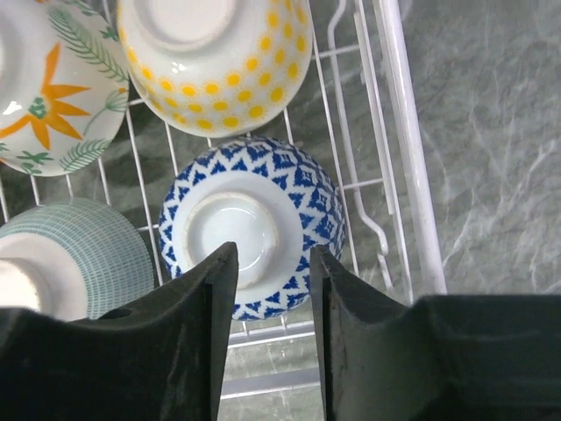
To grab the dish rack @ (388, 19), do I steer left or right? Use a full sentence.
To grasp the dish rack @ (388, 19), the jaws have to slide right.

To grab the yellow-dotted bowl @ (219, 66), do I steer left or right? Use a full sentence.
To grasp the yellow-dotted bowl @ (219, 66), the jaws have to slide left.

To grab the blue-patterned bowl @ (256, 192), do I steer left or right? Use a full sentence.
To grasp the blue-patterned bowl @ (256, 192), the jaws have to slide left.

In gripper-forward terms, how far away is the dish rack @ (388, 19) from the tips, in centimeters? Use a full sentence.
The approach-axis offset between the TCP and the dish rack @ (388, 19) is 4.7 centimeters.

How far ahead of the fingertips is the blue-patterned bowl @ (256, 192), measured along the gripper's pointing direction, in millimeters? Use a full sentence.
Ignoring sideways offset, the blue-patterned bowl @ (256, 192) is ahead of the fingertips along the gripper's pointing direction by 33 millimeters.

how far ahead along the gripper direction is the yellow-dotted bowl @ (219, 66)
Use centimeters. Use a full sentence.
The gripper's remaining advance to be level with the yellow-dotted bowl @ (219, 66) is 8.4 centimeters.

